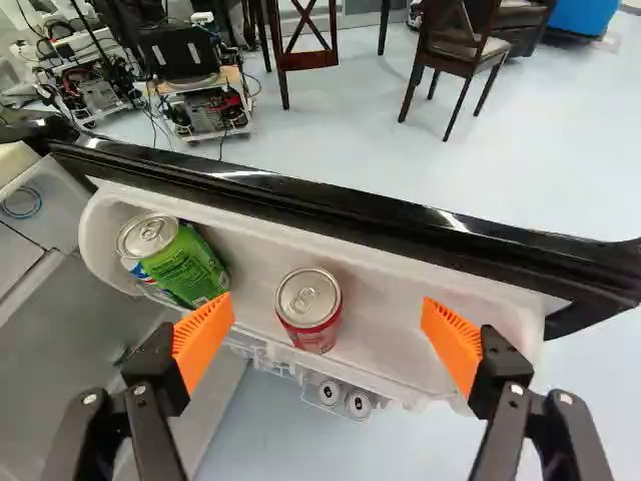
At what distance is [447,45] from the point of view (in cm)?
126.9

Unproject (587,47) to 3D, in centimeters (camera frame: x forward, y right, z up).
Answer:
(253.3, 292.5, 230.0)

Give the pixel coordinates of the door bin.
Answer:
(389, 312)

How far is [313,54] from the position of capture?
146.7cm

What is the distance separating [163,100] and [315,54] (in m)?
0.954

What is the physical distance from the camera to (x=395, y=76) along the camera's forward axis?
209.5 cm

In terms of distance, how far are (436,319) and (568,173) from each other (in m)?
1.870

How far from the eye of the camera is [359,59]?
2.314 meters

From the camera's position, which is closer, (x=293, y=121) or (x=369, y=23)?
(x=293, y=121)

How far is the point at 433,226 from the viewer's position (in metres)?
0.152

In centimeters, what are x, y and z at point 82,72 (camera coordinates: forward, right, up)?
(149.6, -162.8, 116.8)

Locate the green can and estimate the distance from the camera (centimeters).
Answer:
(188, 269), 24.2 centimeters

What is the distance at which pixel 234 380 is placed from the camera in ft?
2.471

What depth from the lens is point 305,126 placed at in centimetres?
167.2

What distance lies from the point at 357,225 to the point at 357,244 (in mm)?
18

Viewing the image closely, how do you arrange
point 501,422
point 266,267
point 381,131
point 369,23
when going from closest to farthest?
point 501,422 < point 266,267 < point 381,131 < point 369,23

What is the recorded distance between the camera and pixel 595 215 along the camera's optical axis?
3.941 ft

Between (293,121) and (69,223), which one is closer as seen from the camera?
(69,223)
